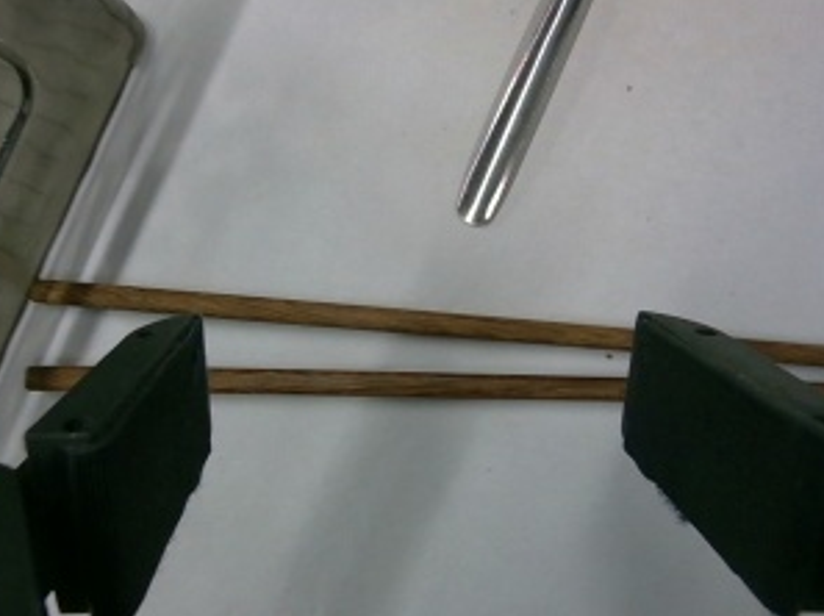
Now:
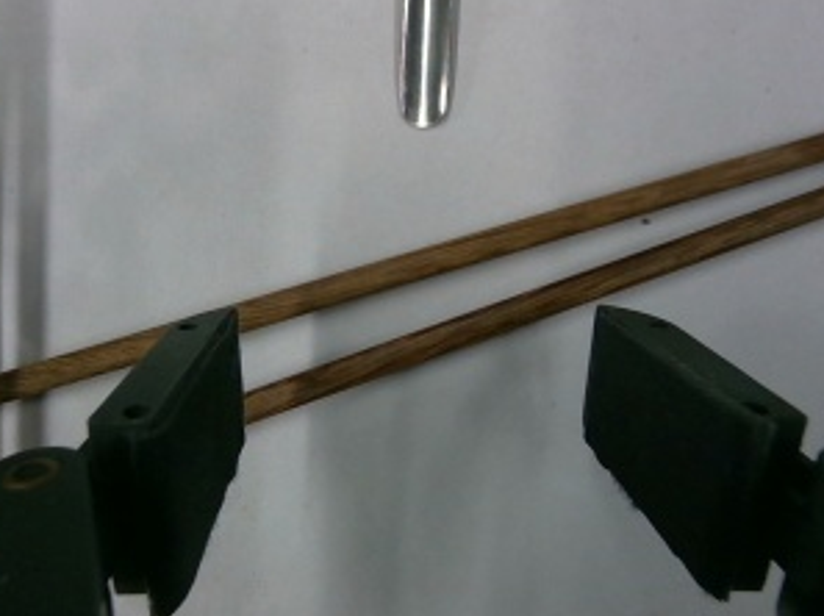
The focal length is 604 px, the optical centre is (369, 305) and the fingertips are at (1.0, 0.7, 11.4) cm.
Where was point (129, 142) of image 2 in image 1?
[247, 150]
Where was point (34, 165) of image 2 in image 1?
[170, 139]
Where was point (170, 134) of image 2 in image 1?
[280, 156]
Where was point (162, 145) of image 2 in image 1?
[271, 162]
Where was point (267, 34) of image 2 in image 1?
[381, 113]
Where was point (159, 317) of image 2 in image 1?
[217, 287]
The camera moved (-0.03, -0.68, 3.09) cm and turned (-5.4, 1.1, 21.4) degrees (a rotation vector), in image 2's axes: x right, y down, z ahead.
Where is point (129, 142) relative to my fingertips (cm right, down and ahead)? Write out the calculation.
Same point in image 1: (247, 150)
Lens distortion: small
Without the rotation = (247, 150) rotated by (5.4, -1.1, -21.4) degrees = (171, 148)
Disparity in x = 171 − 129 = 42 px
Pixels from centre = 171 − 369 = -198 px
Depth = (focal length × move right − pixels from centre × move ahead) / disparity = (604 × (-0.03) − (-198) × 3.09) / 42 = (-18.12 − (-611.82)) / 42 = 593.7 / 42 = 14.1 cm
Right of the camera = (x − centre x) × depth / focal length = (129 − 369) × 14.1 / 604 = -5.6 cm
Down from the camera = (y − centre y) × depth / focal length = (142 − 305) × 14.1 / 604 = -3.8 cm
From the fingertips = (right, down, depth) − fingertips = (-5.6, -3.8, 14.1) − (1.0, 0.7, 11.4) = (-6.6, -4.5, 2.7) cm
Would closing now pinch that exact spot? no
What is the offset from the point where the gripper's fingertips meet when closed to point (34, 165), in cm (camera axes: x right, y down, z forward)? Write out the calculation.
Same point in image 1: (170, 139)
Lens distortion: small
Without the rotation = (170, 139) rotated by (5.4, -1.1, -21.4) degrees = (93, 166)
Disparity in x = 93 − 34 = 59 px
Pixels from centre = 93 − 369 = -276 px
Depth = (focal length × move right − pixels from centre × move ahead) / disparity = (604 × (-0.03) − (-276) × 3.09) / 59 = (-18.12 − (-852.84)) / 59 = 834.72 / 59 = 14.1 cm
Right of the camera = (x − centre x) × depth / focal length = (34 − 369) × 14.1 / 604 = -7.8 cm
Down from the camera = (y − centre y) × depth / focal length = (165 − 305) × 14.1 / 604 = -3.3 cm
From the fingertips = (right, down, depth) − fingertips = (-7.8, -3.3, 14.1) − (1.0, 0.7, 11.4) = (-8.8, -4.0, 2.7) cm
Would closing now pinch that exact spot? no
